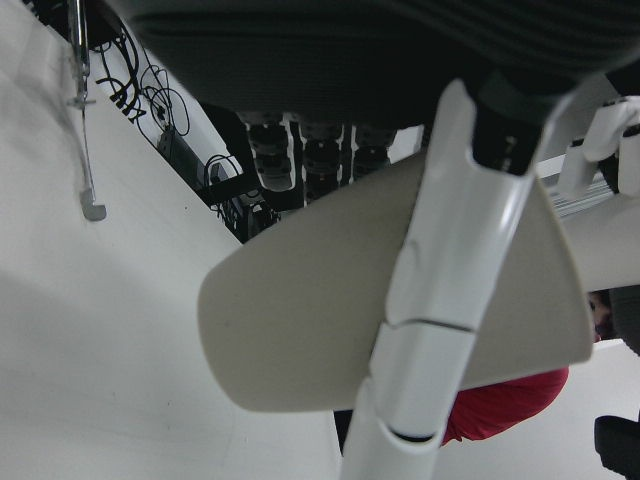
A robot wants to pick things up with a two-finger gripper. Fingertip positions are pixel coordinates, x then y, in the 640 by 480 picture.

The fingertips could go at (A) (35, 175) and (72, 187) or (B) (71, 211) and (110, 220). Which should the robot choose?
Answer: B

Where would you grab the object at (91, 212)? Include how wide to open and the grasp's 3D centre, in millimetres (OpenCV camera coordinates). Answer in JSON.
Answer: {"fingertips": [[78, 171], [97, 233]], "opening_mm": 67, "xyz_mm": [-242, -37, 479]}

